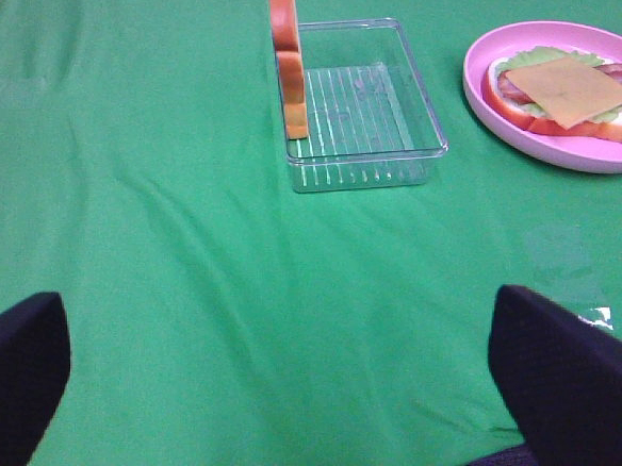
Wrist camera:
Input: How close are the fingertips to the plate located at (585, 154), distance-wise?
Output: 0.417 meters.
